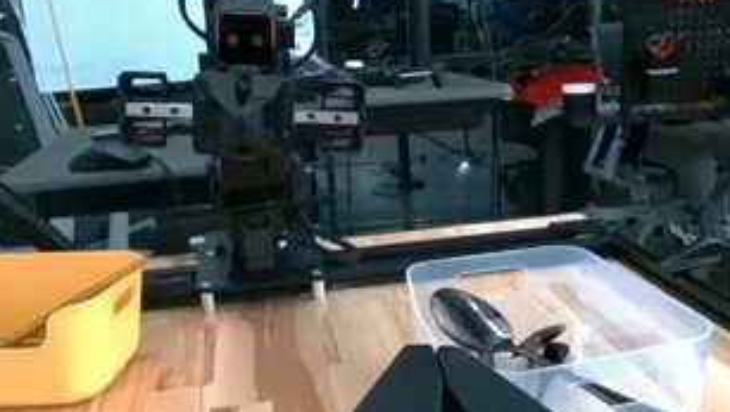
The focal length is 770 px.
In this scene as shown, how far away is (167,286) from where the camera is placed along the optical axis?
76.1 cm

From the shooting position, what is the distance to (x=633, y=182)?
3603 mm

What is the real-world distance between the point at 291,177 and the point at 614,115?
1921 mm

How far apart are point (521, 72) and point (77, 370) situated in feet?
8.129

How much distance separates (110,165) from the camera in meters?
1.142

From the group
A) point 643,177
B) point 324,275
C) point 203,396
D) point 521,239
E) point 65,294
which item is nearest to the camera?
point 203,396

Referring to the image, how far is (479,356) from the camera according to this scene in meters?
0.539

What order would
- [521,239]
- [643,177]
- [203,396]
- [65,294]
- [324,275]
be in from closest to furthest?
[203,396]
[65,294]
[324,275]
[521,239]
[643,177]

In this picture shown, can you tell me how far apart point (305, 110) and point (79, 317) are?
227 mm

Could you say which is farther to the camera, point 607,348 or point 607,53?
point 607,53

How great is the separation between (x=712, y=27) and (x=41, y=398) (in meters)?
2.295

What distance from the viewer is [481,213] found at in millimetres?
3822

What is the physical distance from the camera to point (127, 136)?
0.602 m

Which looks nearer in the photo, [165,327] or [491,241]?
[165,327]

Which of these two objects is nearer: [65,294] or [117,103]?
[117,103]

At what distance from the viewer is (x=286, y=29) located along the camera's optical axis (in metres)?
0.611

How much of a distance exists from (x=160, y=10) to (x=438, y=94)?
6.151 ft

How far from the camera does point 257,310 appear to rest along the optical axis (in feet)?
2.394

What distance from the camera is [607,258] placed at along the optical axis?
0.798m

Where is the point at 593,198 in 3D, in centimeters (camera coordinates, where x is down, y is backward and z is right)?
(-3.3, -380.9, 112.8)

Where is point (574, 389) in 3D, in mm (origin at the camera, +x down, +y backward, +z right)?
(99, -412, 113)

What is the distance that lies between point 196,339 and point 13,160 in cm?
177.9

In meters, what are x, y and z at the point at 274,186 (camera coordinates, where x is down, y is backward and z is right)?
(-0.018, -0.746, -0.087)
